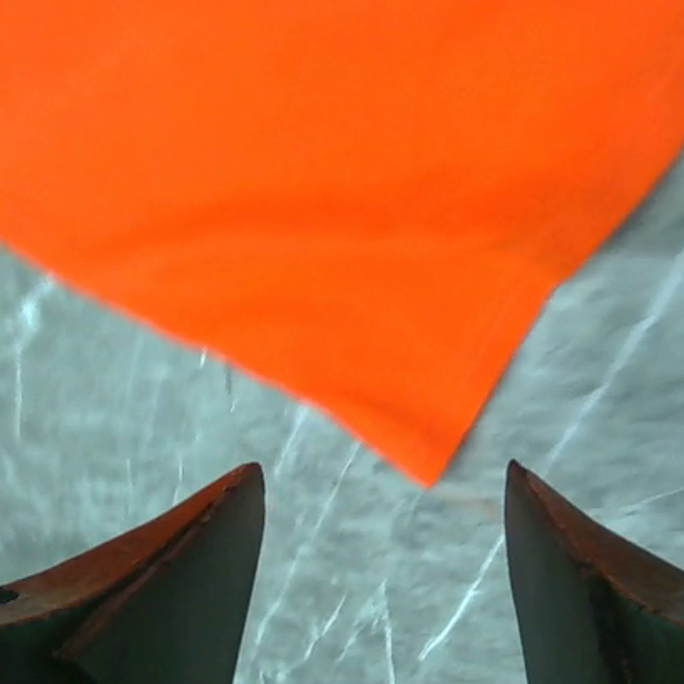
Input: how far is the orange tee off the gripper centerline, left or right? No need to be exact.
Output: My estimate is 2 cm to the left.
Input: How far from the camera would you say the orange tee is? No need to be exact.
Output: 25 cm, roughly.
